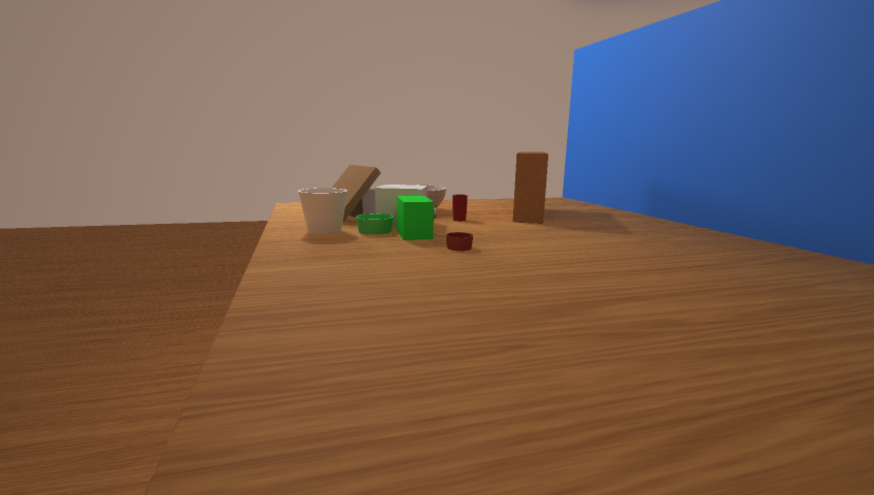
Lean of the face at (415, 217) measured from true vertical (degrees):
0
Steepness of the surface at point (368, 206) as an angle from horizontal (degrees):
90
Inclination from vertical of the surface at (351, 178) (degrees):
43
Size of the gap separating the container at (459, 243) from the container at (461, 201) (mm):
226
